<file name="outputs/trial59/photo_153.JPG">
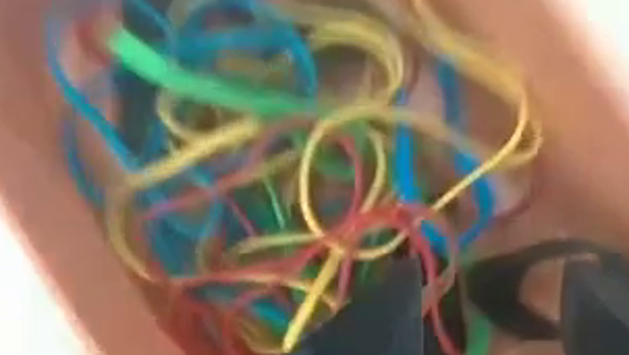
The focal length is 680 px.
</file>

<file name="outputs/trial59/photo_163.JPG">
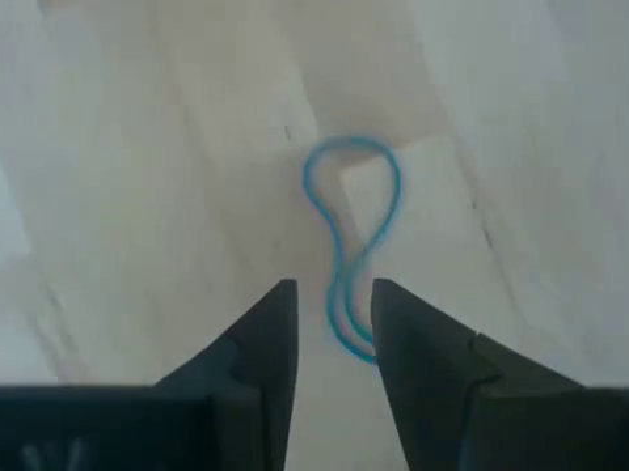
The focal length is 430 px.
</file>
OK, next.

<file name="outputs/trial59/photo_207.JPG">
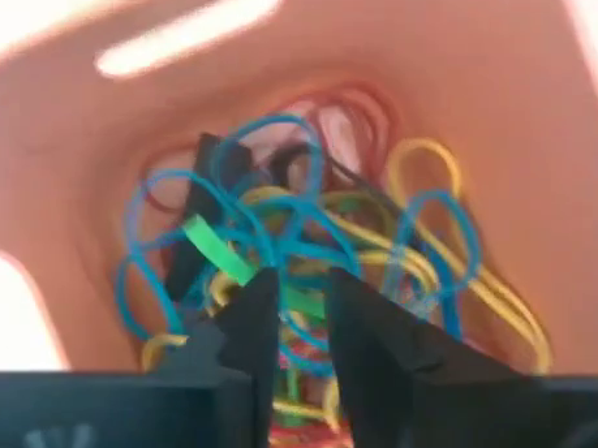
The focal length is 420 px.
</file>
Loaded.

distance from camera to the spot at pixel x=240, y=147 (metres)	0.14
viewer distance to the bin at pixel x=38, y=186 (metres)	0.11
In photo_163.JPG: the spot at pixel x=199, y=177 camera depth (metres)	0.18
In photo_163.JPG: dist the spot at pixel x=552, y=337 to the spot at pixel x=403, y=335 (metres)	0.11
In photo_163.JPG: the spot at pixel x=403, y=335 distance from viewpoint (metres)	0.08
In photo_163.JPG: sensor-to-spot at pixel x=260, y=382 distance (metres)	0.07
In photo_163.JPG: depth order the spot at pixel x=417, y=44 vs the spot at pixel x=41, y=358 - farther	spot at pixel x=41, y=358
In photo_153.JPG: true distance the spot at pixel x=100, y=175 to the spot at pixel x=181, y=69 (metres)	0.05
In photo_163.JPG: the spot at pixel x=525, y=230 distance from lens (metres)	0.17
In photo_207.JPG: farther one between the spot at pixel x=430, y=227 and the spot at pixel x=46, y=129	spot at pixel x=430, y=227
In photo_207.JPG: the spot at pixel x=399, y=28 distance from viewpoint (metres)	0.12
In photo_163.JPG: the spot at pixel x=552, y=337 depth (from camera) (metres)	0.17
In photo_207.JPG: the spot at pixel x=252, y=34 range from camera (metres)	0.11
